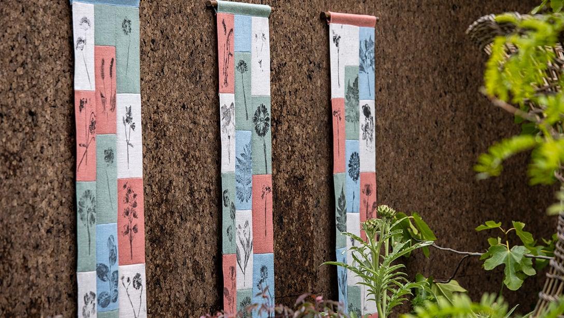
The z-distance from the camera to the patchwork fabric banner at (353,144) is 3.31 metres.
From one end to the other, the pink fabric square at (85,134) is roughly 0.31 metres.
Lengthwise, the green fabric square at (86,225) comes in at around 0.31 metres.
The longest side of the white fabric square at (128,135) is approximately 0.30 metres.
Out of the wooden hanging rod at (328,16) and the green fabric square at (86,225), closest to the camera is the green fabric square.
